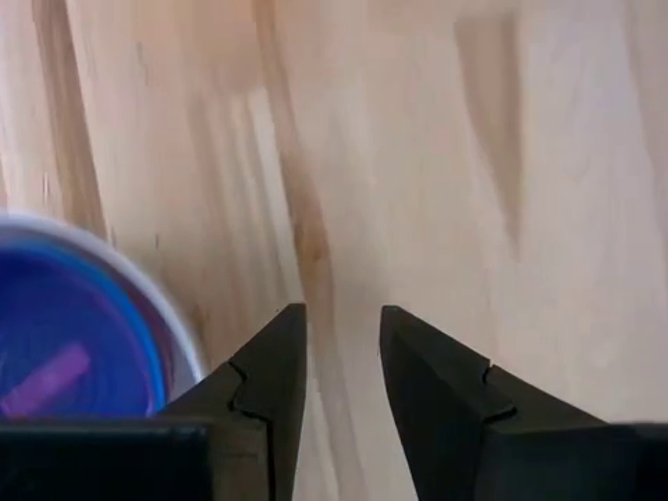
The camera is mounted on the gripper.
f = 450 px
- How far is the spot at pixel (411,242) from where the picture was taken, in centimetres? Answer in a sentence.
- From where the picture was taken, the spot at pixel (411,242) is about 22.1 cm away.
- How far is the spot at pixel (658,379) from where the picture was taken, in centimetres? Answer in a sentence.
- From where the picture was taken, the spot at pixel (658,379) is about 23.0 cm away.
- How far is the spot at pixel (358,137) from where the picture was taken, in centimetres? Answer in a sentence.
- From where the picture was taken, the spot at pixel (358,137) is about 22.0 cm away.
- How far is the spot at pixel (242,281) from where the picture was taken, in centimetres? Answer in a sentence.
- From where the picture was taken, the spot at pixel (242,281) is about 21.5 cm away.
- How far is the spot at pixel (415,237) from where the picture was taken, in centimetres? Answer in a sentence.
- From where the picture was taken, the spot at pixel (415,237) is about 22.1 cm away.
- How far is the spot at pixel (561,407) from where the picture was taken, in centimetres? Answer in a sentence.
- From where the picture was taken, the spot at pixel (561,407) is about 6.3 cm away.
